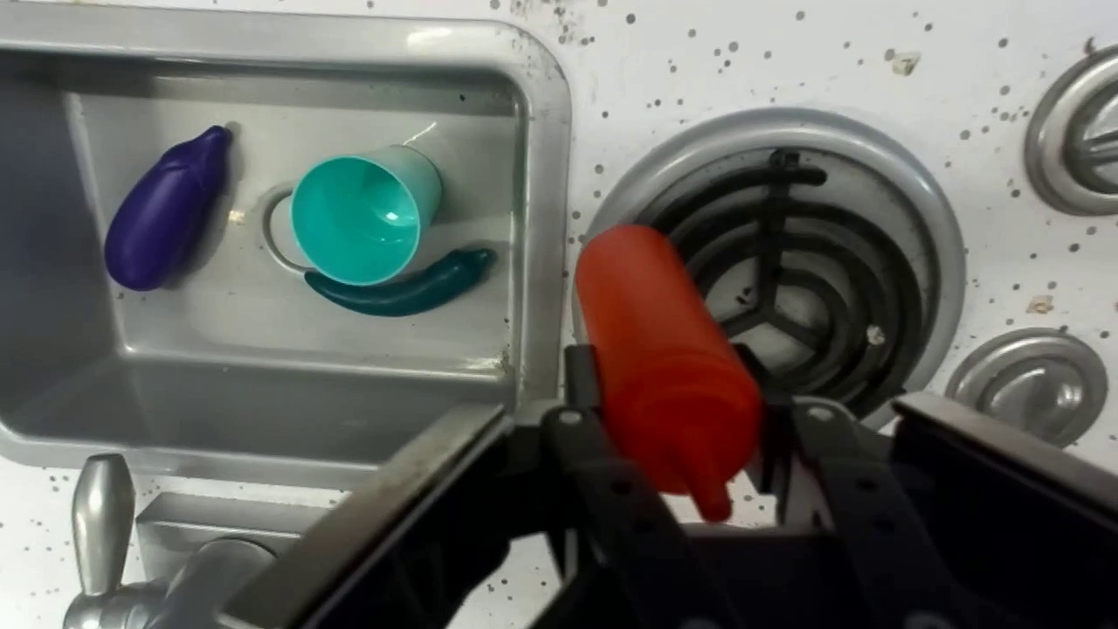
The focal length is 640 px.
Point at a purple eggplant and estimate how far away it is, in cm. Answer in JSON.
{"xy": [166, 215], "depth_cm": 29.4}
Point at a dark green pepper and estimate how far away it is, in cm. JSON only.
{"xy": [415, 295], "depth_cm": 30.0}
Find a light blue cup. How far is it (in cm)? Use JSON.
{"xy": [358, 219], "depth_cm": 24.9}
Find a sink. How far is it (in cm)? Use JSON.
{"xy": [546, 176], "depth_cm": 21.9}
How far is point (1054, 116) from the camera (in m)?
0.20
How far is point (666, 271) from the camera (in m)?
0.17
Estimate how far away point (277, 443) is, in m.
0.29
